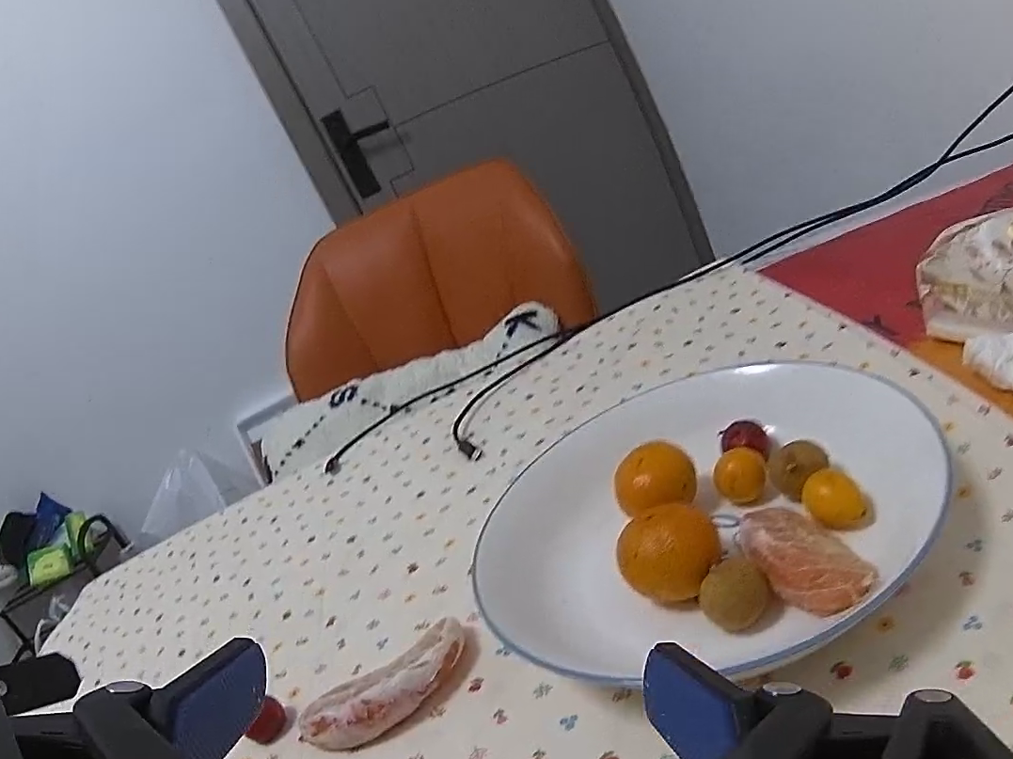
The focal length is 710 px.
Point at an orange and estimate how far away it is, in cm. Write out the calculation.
Position in the image: (668, 550)
Endpoints: (640, 593), (694, 508)
Size in pixels = √((694 − 640)² + (593 − 508)²) = 101 px
Physical size ≈ 3.9 cm
Depth = focal length × physical size / size in pixels = 710 × 3.9 / 101 = 27.4 cm
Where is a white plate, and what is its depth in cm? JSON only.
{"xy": [553, 597], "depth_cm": 30.4}
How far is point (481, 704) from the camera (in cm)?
28.7
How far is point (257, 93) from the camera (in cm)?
152.0
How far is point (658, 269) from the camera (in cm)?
180.2
